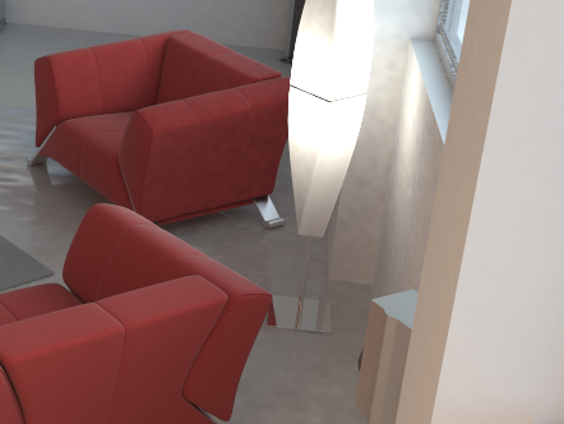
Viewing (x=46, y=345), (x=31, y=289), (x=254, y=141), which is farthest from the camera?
(x=254, y=141)

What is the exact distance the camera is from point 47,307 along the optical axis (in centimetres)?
407

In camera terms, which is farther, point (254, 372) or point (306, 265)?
point (306, 265)

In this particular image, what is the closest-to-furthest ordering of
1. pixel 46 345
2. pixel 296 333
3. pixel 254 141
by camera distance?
1. pixel 46 345
2. pixel 296 333
3. pixel 254 141

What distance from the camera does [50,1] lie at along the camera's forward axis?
8.57m

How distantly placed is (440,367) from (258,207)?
3558 millimetres

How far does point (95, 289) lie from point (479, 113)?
227cm

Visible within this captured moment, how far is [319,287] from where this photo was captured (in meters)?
5.27

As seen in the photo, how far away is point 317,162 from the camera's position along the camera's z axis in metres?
4.58

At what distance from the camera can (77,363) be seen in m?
3.30

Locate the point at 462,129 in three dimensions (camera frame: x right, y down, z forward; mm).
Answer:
(362, -166, 2296)

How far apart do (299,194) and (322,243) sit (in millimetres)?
984

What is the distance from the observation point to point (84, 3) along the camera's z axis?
28.1 ft

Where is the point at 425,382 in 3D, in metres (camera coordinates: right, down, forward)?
(0.30, 0.36, 2.43)

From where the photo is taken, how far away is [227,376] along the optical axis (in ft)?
12.5

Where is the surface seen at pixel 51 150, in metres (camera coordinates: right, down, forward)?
(-1.21, -0.32, 5.88)

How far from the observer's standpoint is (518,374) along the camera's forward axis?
227 cm

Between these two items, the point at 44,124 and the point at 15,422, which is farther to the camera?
the point at 44,124

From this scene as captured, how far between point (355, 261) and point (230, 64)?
1.27m

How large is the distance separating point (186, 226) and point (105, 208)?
1.52 metres

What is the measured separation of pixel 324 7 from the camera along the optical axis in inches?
172

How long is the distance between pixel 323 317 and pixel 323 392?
1.91 ft

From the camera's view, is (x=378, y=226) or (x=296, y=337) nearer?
(x=296, y=337)
